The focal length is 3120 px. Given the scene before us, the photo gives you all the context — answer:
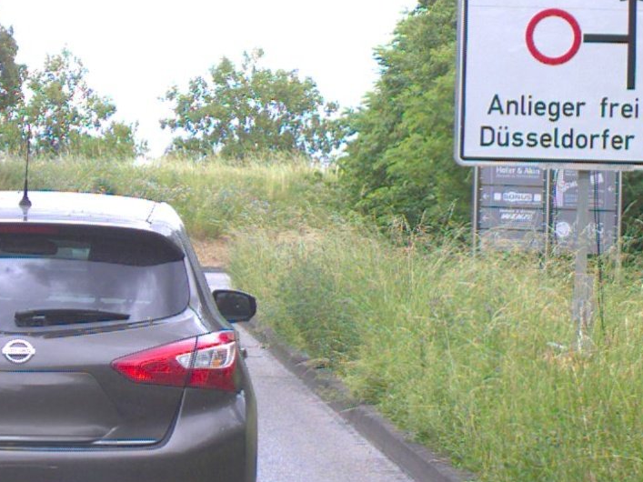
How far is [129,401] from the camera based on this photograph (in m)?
10.8

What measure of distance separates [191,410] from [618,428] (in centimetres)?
251

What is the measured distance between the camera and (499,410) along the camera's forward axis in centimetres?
1630

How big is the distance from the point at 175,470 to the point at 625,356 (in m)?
3.19

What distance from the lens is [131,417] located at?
425 inches

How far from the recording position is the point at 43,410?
10.7 metres

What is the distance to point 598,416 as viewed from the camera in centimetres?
1315

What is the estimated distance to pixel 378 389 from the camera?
2134cm

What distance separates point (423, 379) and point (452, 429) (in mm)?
3287

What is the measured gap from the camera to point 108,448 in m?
10.7

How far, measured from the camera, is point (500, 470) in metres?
15.6

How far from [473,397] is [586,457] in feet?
14.5

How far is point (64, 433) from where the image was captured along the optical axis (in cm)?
1076

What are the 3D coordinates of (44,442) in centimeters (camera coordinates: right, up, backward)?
(-96, -69, -1075)

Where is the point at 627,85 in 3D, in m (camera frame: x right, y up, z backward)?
(1.89, 0.96, -19.48)

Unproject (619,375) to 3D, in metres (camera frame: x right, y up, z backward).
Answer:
(1.26, -0.57, -13.35)
